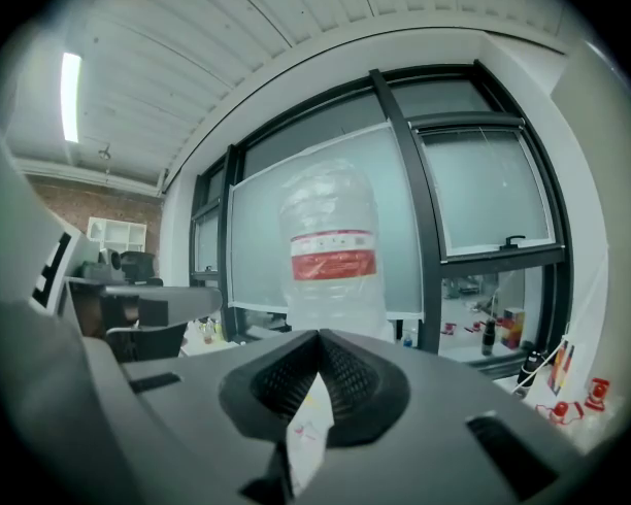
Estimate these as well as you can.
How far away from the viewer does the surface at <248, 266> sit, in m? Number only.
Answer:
1.316
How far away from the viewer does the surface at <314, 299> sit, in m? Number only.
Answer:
0.314
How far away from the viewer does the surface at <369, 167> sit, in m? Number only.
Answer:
0.871
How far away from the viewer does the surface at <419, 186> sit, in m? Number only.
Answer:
0.669
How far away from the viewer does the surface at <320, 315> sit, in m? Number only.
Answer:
0.314
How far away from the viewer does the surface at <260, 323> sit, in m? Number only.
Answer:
1.390
